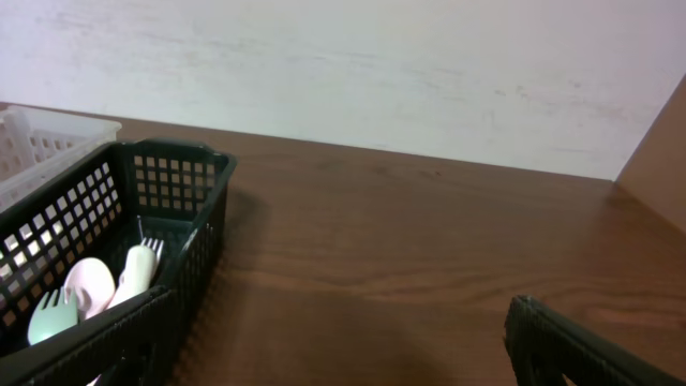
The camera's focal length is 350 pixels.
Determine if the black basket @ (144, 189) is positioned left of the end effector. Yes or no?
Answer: Yes
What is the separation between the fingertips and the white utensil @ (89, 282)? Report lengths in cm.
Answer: 26.9
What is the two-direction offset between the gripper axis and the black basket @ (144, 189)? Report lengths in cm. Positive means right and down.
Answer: -20.5, 7.6
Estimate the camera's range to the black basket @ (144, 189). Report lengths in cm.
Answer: 35.9
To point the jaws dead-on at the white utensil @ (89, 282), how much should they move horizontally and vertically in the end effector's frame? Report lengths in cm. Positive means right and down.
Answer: -19.9, 10.8
